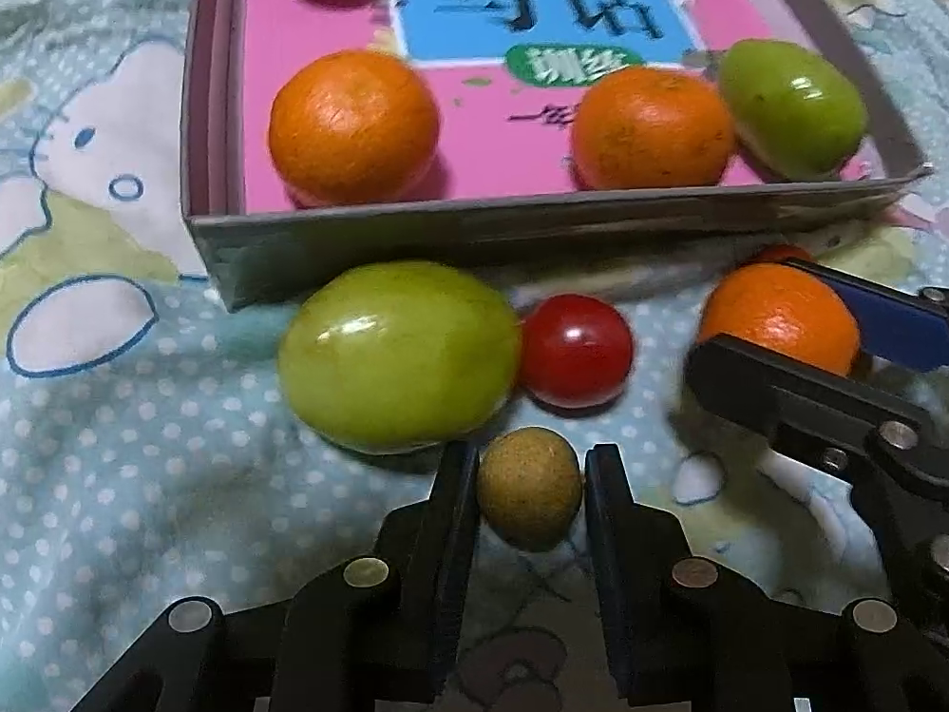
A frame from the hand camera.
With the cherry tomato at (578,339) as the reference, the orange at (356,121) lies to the left in the picture.
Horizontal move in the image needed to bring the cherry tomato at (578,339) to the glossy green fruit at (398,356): left.
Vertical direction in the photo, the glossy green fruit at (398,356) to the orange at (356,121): up.
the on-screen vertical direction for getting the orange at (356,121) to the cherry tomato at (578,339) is down
